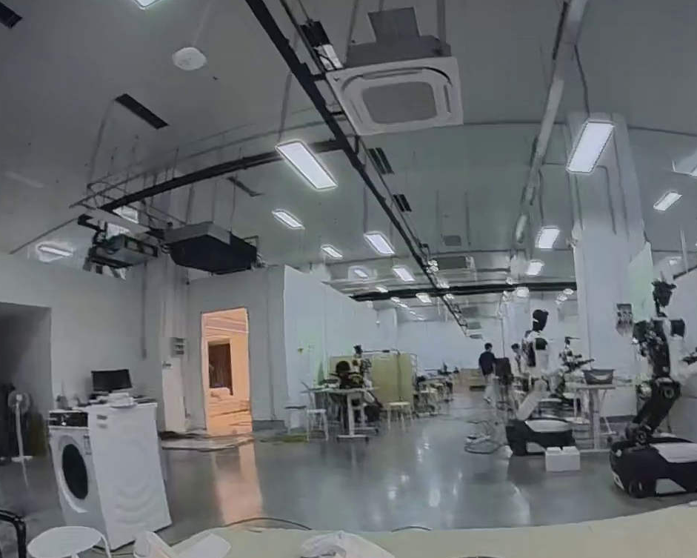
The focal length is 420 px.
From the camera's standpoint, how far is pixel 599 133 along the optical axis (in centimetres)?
386.4

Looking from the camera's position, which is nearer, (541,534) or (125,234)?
(541,534)

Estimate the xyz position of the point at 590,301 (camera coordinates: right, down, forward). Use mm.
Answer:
(3571, 211, 5559)

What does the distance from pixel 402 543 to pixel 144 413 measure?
2.160 m

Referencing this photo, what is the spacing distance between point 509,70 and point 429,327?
4.723 metres

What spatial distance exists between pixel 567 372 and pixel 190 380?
21.727 ft

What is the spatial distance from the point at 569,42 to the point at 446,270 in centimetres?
543.9

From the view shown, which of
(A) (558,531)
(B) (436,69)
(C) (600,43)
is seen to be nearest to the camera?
(A) (558,531)

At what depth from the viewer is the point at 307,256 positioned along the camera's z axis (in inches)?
338.91

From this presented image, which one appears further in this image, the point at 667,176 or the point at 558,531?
the point at 667,176

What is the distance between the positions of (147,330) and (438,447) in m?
5.832

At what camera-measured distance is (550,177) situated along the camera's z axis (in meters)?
6.893

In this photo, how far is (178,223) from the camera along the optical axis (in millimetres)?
7933

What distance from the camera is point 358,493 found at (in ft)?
10.574

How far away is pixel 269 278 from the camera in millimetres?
7962

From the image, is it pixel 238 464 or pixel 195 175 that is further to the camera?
pixel 195 175

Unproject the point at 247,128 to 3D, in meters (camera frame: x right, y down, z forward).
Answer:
(-1.772, -2.524, 6.885)

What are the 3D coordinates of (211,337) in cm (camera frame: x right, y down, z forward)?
(-267.9, 99.4, 799.9)

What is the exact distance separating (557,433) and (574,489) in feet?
3.726

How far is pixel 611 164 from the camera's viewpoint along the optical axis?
19.430ft

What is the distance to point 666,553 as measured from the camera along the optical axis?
604mm

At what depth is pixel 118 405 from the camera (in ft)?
7.759

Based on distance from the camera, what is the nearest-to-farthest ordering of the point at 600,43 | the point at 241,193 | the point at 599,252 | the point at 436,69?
the point at 436,69
the point at 600,43
the point at 599,252
the point at 241,193
